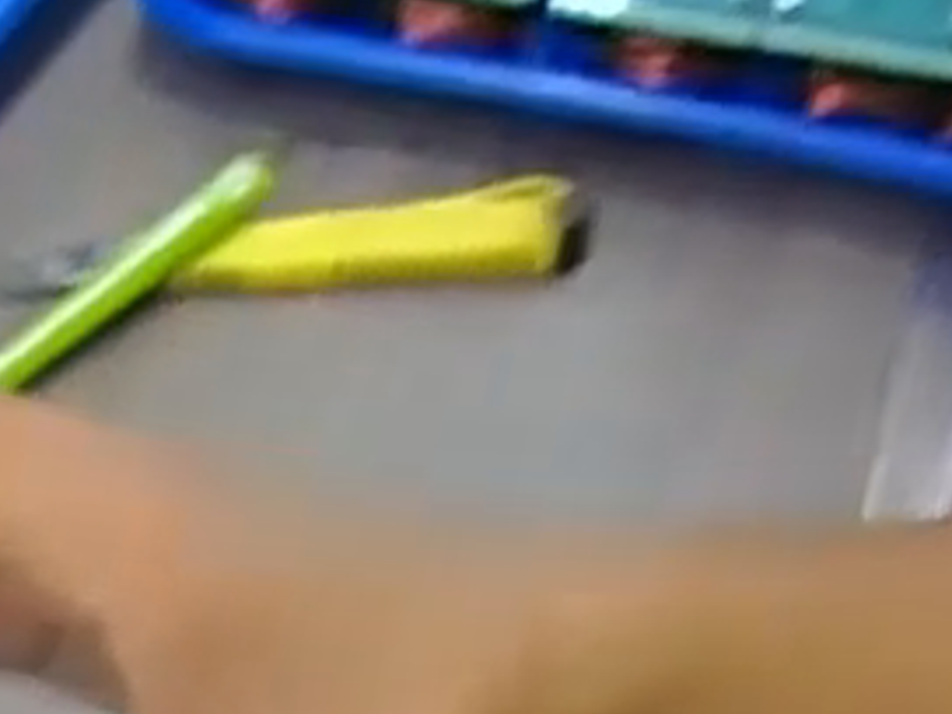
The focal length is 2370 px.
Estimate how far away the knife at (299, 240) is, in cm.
55.6
